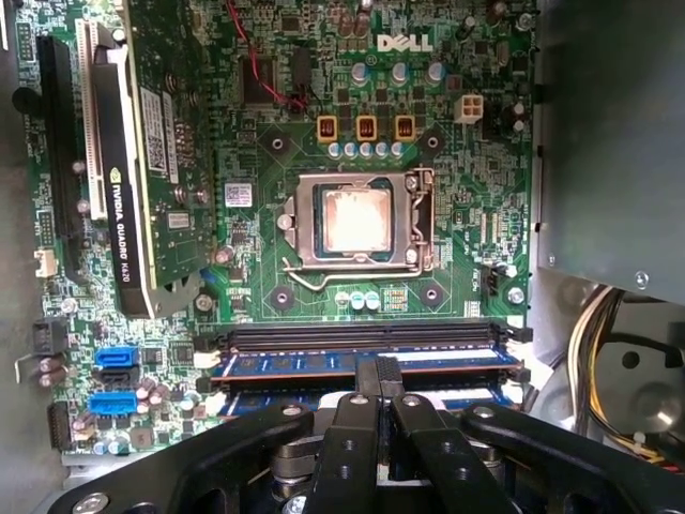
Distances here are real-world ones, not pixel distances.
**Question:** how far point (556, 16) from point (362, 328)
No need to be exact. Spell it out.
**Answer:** one hundred seventy-seven millimetres

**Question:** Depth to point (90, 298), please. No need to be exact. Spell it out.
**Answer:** two hundred nine millimetres

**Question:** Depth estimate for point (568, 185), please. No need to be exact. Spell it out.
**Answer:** one hundred ninety-four millimetres

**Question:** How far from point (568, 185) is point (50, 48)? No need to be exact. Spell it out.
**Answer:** two hundred forty-one millimetres

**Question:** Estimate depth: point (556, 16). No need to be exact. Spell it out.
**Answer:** two hundred millimetres

